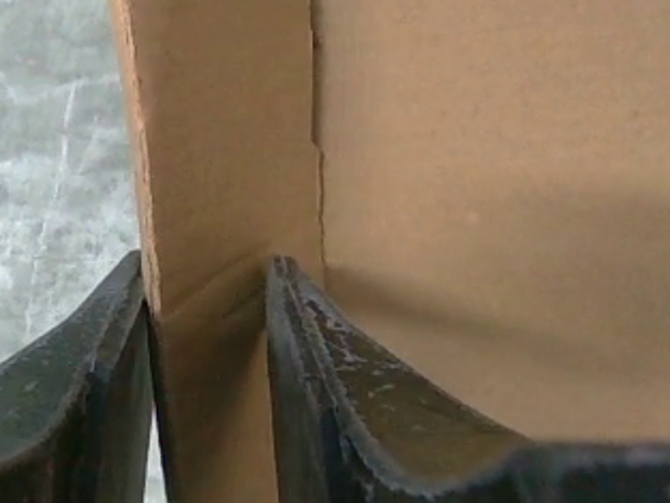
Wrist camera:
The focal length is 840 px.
Is the surface at x=165, y=71 located more distant from the camera compared to the surface at x=386, y=101? Return a boolean.
Answer:
False
Is the surface at x=484, y=247 located more distant from the camera compared to the surface at x=150, y=302? Return a boolean.
Answer:
True
Is the surface at x=221, y=478 located more distant from the camera compared to the surface at x=315, y=163? Return a boolean.
Answer:
False
